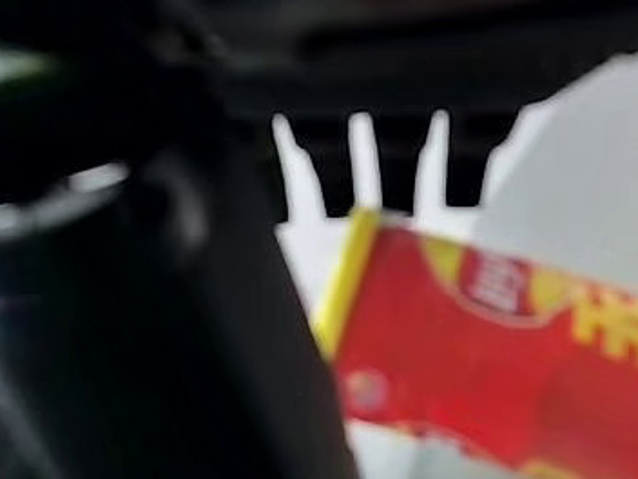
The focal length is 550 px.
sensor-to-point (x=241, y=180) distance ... 6 cm
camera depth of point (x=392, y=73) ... 6 cm
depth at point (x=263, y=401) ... 6 cm
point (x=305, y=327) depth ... 7 cm
